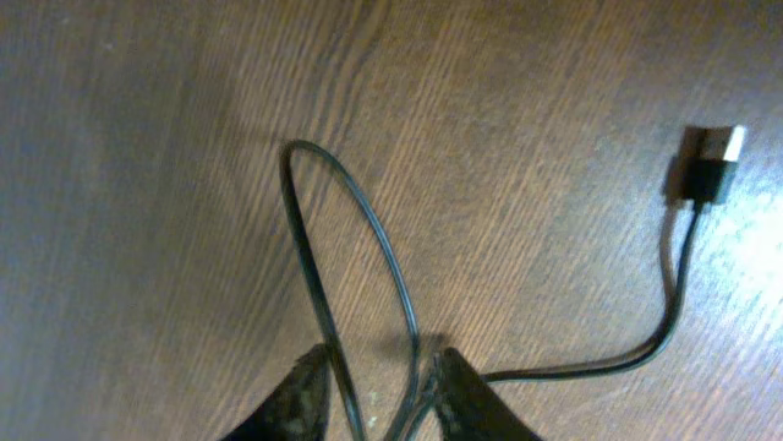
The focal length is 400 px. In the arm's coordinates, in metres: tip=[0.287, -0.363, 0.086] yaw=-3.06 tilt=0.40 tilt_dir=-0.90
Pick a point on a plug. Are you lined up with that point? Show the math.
Plug: pixel (711, 172)
Spot straight below the gripper: (433, 276)
Gap right in the picture ≈ 0.105 m
Gap up in the picture ≈ 0.049 m
Picture right, in the arm's axes = (cos(yaw), sin(yaw)) = (cos(-3.06), sin(-3.06)) = (-0.997, -0.082)
Picture up, in the arm's axes = (-sin(yaw), cos(yaw)) = (0.082, -0.997)
Move = gap right * picture right + gap up * picture up = 0.105 * (-0.997, -0.082) + 0.049 * (0.082, -0.997) = (-0.101, -0.057) m
New position = tip + move = (0.287, -0.363) + (-0.101, -0.057) = (0.186, -0.420) m
Length of the move = sqrt((-0.101)^2 + (-0.057)^2) = 0.116 m
Lined up (within 0.02 m)? 0.116 >= 0.02, so no
